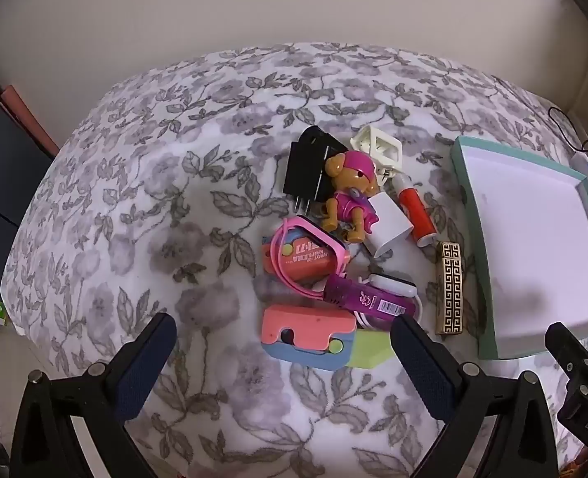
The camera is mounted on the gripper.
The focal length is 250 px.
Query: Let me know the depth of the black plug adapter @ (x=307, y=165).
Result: 21.7 cm
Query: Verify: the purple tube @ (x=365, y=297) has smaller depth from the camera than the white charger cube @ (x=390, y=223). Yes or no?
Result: yes
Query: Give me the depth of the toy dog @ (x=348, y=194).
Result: 18.7 cm
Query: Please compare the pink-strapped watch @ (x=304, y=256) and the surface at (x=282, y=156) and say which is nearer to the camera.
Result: the pink-strapped watch @ (x=304, y=256)
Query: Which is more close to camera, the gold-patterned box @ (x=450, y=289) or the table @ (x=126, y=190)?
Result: the gold-patterned box
